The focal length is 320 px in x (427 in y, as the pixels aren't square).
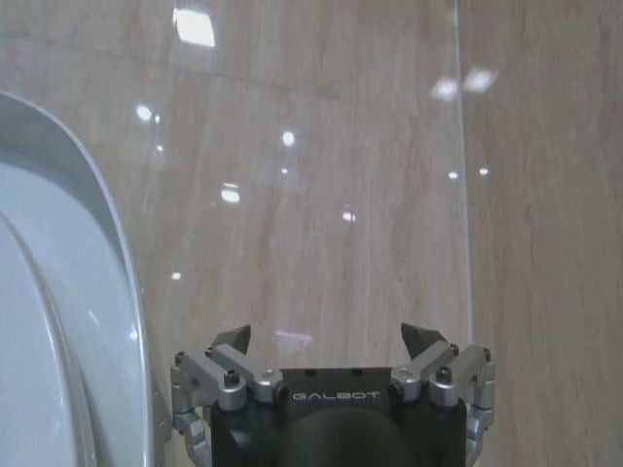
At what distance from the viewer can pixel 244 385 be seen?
0.129m

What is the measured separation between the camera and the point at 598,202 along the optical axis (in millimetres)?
302

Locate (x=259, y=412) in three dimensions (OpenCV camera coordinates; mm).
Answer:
(-22, 51, 125)

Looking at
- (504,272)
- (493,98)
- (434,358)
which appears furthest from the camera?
(493,98)

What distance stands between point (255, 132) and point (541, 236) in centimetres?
40.0

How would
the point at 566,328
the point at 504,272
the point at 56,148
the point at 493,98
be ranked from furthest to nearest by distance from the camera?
the point at 493,98, the point at 504,272, the point at 566,328, the point at 56,148

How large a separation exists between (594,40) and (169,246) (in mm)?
535

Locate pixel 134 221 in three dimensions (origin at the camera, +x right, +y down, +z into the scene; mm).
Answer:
(-258, -20, 447)

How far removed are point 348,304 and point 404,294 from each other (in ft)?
0.291

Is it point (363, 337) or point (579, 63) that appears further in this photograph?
point (363, 337)

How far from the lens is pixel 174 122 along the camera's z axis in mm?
477

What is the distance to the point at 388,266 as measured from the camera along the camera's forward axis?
0.485 meters

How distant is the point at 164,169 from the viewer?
1.524 ft

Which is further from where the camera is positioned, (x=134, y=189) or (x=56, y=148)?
(x=134, y=189)

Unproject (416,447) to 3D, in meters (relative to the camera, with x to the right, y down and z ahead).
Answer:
(0.038, 0.059, 0.118)

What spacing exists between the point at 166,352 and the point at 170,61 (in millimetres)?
332

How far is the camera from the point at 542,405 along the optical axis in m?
0.346

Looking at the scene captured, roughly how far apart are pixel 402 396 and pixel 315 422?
0.040m

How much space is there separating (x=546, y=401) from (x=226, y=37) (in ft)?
1.891

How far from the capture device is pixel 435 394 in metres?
0.132

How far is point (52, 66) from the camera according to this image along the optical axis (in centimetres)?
46.2

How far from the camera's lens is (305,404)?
0.129m
